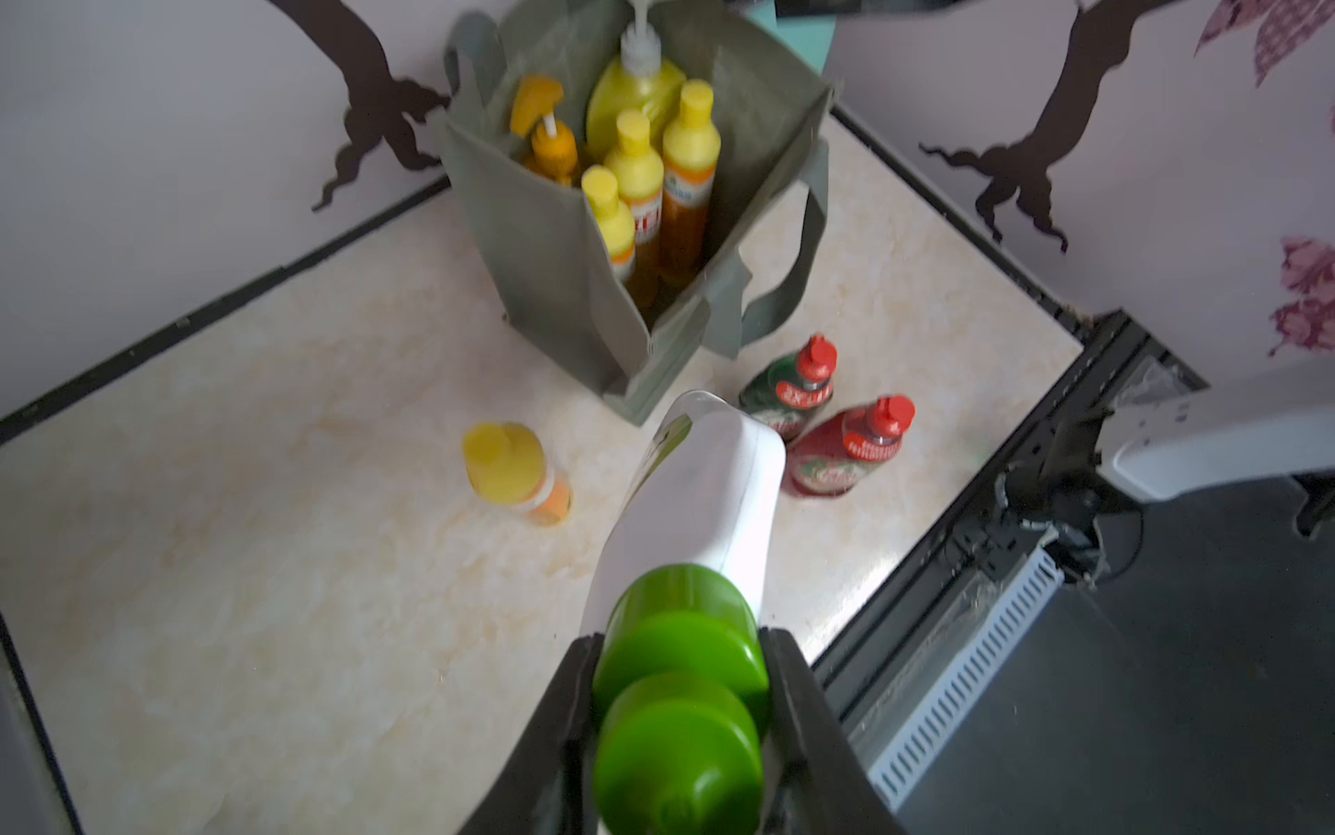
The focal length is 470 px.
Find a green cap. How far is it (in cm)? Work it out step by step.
Pixel: (678, 775)
Endpoints: (597, 753), (760, 753)
Size in the image = 760 − 597 = 163 px
Real size ≈ 2.3 cm
Depth = focal length × real size ÷ size in the image = 470 × 2.3 ÷ 163 = 6.6 cm
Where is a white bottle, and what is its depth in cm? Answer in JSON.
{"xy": [711, 514], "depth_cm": 11.5}
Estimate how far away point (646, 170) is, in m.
0.397
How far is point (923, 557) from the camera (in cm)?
52.5
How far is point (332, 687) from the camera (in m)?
0.440
